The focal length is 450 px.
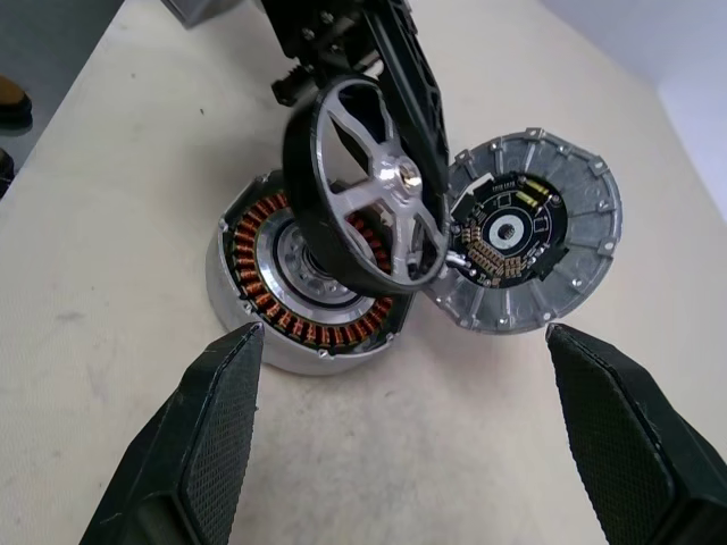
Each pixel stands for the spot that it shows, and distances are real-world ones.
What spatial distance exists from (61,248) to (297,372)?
0.331 feet

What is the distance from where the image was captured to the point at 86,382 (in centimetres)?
14.8

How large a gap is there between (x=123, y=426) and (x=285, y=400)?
0.194ft

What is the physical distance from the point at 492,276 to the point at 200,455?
0.15 metres

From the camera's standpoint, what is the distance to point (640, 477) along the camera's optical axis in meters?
0.07

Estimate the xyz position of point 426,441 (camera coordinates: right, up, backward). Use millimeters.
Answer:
(29, -77, -202)

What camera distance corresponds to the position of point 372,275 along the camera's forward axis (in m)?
0.15

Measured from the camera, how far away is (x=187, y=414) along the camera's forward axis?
0.07 meters

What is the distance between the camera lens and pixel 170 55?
0.24 m

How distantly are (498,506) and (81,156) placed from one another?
241 mm

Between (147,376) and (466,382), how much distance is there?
0.495ft

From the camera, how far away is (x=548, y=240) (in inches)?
7.01

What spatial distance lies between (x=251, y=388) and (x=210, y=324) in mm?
93

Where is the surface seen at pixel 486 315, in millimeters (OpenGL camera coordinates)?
(50, -17, -181)

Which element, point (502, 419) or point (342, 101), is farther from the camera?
point (502, 419)

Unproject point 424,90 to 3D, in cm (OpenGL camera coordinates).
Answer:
(2.3, 6.8, -16.6)

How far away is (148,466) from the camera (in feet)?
0.21

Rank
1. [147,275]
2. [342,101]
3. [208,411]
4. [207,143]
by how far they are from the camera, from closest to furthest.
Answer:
[208,411], [342,101], [147,275], [207,143]

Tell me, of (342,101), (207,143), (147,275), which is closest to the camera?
(342,101)

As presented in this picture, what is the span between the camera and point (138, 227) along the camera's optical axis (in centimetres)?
18.4

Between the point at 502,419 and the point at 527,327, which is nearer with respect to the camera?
the point at 527,327

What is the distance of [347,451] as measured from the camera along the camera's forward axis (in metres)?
0.18
